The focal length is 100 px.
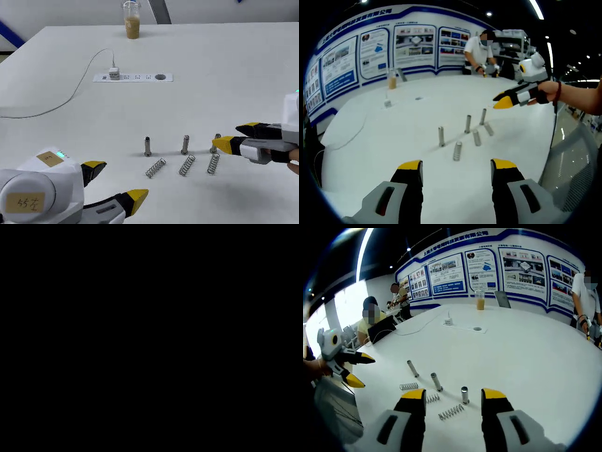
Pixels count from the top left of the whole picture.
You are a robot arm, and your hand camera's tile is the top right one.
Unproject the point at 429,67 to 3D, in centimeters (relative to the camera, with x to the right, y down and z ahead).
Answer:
(-58.2, -107.7, 206.8)

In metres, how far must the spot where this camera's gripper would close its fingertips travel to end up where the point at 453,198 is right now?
0.095

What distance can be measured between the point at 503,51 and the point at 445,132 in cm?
257.9

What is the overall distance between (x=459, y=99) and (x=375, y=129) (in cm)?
42.0

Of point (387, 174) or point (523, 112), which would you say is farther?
point (523, 112)

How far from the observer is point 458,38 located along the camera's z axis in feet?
6.649

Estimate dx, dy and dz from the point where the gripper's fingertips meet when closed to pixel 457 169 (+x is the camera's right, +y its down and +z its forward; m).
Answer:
(0.002, 0.059, 0.072)

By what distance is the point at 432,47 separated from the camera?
1.829 m

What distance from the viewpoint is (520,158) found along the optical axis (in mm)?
200

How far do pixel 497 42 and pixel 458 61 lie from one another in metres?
1.424

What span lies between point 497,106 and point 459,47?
2623 mm

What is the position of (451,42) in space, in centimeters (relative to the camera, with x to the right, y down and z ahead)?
(-9.1, -178.7, 200.1)

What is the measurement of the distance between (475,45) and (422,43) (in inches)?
47.61

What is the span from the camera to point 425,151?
0.227 metres

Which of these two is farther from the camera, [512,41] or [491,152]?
[512,41]

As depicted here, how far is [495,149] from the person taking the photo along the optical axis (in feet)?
0.779

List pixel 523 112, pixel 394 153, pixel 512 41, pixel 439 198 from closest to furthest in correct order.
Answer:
pixel 439 198
pixel 394 153
pixel 523 112
pixel 512 41

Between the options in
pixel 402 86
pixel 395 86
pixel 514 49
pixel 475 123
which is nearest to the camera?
pixel 475 123

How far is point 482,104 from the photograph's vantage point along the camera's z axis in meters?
0.479

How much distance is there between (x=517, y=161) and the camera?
0.642 ft

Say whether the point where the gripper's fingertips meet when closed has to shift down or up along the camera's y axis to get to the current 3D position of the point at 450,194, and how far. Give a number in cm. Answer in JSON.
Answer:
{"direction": "down", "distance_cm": 8.9}

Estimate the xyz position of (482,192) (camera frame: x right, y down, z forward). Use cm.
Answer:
(5.1, 14.9, 13.8)

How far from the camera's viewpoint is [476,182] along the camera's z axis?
16.1cm

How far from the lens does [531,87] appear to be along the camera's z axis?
180 millimetres

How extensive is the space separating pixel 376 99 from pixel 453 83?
2.058 ft

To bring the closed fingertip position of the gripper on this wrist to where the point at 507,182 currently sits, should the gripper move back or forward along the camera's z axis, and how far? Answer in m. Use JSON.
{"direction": "back", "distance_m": 0.058}

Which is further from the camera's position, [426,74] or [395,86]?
[426,74]
